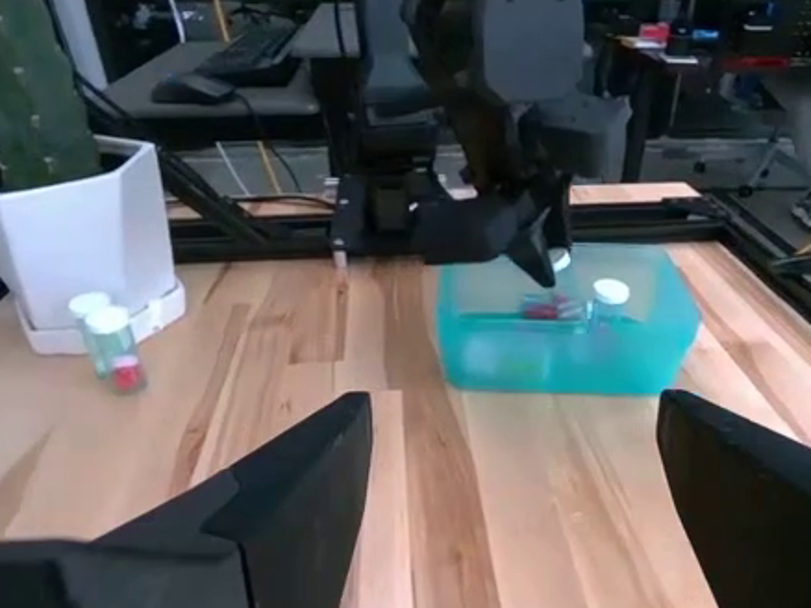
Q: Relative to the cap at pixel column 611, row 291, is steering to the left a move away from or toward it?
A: away from
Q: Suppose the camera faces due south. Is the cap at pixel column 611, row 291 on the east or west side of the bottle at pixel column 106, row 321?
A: west
